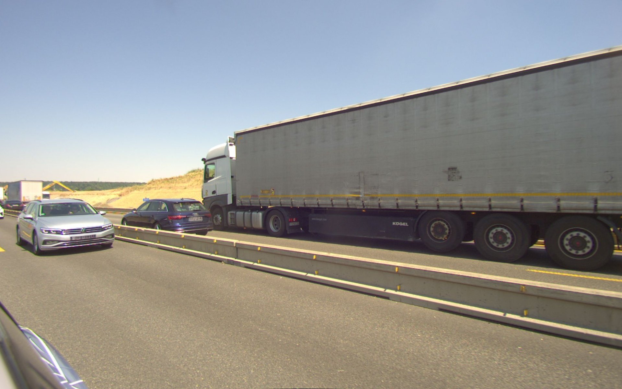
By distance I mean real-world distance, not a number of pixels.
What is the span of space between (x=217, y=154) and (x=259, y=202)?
3466 millimetres

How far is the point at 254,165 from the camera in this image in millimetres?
12171

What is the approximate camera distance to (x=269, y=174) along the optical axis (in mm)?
11587

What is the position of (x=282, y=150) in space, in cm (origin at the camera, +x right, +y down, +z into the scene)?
(-79, -144, 1109)

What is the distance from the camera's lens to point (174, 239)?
8.86 meters

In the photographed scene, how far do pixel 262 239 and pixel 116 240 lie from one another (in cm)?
521

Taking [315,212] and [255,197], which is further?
[255,197]

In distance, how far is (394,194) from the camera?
845 cm

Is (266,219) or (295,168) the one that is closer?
(295,168)

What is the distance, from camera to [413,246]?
28.5 feet

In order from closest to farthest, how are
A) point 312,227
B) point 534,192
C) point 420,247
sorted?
point 534,192 < point 420,247 < point 312,227

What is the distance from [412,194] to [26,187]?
57614 mm

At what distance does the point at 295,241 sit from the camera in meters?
10.6

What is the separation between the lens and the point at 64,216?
1020 centimetres

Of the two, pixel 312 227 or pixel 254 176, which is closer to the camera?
pixel 312 227

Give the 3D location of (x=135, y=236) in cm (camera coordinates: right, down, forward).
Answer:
(-556, 135, 1052)

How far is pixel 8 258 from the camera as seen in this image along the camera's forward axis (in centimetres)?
819

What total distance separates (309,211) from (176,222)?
4.20 m

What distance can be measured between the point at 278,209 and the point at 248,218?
1.73m

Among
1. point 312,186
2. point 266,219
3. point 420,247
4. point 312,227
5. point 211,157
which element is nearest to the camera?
point 420,247

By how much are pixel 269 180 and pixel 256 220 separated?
1.59m

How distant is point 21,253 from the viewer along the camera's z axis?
9.04 metres

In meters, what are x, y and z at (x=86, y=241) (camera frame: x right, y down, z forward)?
(-7.20, 1.54, 10.60)
